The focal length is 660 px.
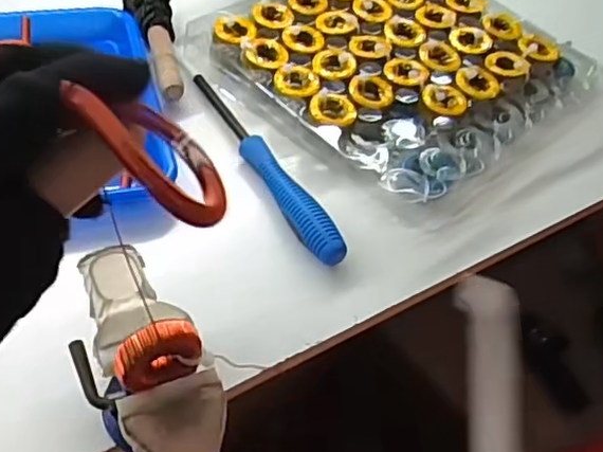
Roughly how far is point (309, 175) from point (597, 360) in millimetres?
972

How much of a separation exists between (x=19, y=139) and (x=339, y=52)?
0.435 metres

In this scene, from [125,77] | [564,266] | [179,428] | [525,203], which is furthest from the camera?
[564,266]

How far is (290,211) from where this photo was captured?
507 millimetres

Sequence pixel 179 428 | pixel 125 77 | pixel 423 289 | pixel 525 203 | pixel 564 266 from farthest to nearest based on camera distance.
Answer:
1. pixel 564 266
2. pixel 525 203
3. pixel 423 289
4. pixel 179 428
5. pixel 125 77

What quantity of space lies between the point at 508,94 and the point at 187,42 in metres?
0.300

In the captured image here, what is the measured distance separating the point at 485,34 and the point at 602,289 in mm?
798

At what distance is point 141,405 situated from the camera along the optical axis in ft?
1.032

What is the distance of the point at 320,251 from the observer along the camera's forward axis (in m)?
0.491

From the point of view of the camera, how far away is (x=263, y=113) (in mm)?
602

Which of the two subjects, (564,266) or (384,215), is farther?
(564,266)

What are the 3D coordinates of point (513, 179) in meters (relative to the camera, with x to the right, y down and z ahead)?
(0.179, -0.038, 0.582)

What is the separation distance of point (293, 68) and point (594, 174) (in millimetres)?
275

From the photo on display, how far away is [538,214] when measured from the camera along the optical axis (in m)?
0.561

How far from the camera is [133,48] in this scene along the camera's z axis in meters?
0.624

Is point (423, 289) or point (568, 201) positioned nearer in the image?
point (423, 289)

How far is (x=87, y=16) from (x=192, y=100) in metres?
0.136

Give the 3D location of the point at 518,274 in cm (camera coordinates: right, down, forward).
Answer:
(46.5, 10.8, 145.6)

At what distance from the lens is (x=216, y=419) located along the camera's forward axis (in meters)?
0.324

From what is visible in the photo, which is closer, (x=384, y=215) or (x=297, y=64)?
(x=384, y=215)

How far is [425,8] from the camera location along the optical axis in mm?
684

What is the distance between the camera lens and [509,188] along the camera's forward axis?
0.577 metres

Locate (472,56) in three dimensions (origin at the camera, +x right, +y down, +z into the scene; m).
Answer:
(0.157, -0.156, 0.643)
